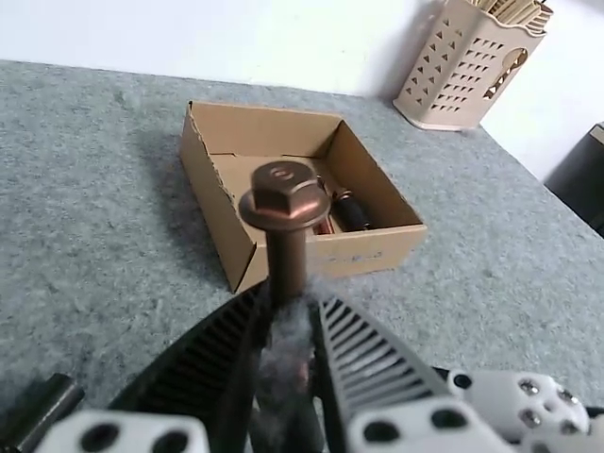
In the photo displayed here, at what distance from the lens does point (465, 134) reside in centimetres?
64.8

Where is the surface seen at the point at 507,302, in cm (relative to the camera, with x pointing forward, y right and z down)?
(38.8, 18.6, 7.0)

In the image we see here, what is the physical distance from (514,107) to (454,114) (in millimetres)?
268

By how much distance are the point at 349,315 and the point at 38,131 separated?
320 millimetres

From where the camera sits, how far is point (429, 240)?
41.4 cm

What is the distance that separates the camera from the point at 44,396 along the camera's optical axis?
194 millimetres

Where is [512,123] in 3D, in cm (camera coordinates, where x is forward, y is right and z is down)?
(85.2, 42.0, -20.5)

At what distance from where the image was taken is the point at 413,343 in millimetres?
312

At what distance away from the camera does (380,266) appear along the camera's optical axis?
1.143ft

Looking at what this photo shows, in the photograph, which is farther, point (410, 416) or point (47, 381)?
point (47, 381)

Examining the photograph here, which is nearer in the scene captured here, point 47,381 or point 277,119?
point 47,381

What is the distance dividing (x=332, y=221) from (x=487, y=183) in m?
0.280

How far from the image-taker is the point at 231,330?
0.353 ft

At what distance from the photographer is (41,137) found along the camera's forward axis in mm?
323

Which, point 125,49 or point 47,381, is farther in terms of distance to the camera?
point 125,49

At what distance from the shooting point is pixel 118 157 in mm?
339

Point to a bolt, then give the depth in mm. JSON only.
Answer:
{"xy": [284, 203], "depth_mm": 97}

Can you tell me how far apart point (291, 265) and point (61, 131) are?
1.002 ft
